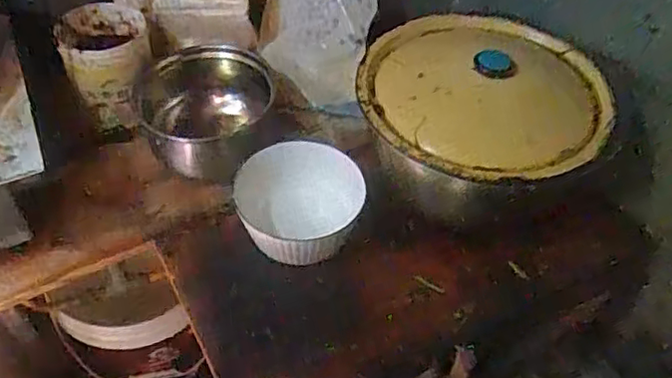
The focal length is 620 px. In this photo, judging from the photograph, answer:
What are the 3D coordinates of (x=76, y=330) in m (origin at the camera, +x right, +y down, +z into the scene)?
(-0.428, 0.233, 0.986)

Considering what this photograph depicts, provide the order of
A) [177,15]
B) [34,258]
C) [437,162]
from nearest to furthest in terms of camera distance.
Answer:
1. [437,162]
2. [34,258]
3. [177,15]

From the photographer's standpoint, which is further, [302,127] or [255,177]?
[302,127]

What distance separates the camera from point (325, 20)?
87.3 cm

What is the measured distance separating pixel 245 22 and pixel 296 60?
9.6 centimetres

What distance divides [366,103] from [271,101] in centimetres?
20.6

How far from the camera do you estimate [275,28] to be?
2.998 feet

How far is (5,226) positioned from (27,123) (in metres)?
0.13

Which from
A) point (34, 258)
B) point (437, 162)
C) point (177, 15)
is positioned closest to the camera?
point (437, 162)

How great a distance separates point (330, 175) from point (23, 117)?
344 millimetres

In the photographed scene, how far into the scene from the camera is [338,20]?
2.823ft

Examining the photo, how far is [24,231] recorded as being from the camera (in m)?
0.69

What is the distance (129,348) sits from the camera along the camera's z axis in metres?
1.03

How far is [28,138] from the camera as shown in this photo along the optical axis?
626mm

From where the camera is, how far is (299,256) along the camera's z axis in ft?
2.18

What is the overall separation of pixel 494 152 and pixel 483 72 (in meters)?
0.09

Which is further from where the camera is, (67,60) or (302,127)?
(302,127)

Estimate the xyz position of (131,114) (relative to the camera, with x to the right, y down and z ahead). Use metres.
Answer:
(-0.268, -0.097, 0.805)

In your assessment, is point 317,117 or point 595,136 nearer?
point 595,136

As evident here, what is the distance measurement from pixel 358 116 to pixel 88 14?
377 mm

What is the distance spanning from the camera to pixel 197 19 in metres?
0.83

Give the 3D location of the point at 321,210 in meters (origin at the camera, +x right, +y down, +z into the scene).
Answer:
(-0.019, 0.028, 0.765)

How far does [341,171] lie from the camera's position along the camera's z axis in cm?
75.0
